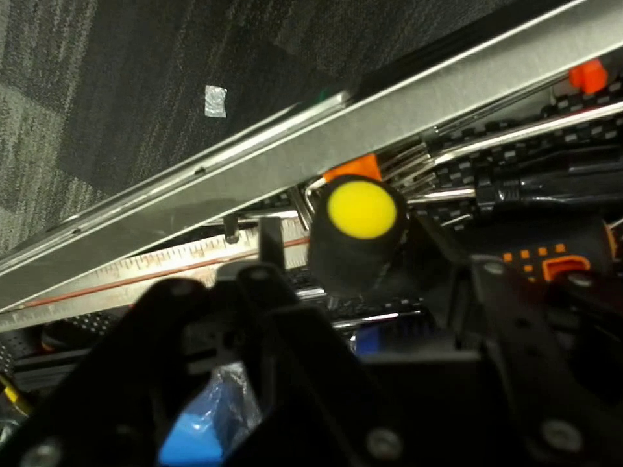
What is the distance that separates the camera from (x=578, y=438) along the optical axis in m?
0.071

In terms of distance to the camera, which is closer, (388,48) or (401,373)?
(401,373)

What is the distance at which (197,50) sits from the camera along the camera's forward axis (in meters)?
1.087

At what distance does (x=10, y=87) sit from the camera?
1.217 m

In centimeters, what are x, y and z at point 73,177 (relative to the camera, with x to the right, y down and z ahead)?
(-66.0, -15.6, 128.2)

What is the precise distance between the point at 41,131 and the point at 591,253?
4.421ft

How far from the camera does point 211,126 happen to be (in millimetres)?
1150

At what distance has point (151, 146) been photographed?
120.2cm

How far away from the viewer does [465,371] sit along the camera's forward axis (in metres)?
0.092

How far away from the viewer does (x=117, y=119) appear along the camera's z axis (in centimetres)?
119.3

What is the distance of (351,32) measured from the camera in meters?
1.014

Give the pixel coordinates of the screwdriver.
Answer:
(359, 217)

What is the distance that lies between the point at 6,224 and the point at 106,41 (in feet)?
2.206

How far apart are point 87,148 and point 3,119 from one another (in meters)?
0.261

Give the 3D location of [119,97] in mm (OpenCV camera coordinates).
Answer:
(-482, -342, 1168)

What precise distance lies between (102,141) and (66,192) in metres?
0.205

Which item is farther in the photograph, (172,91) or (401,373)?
(172,91)
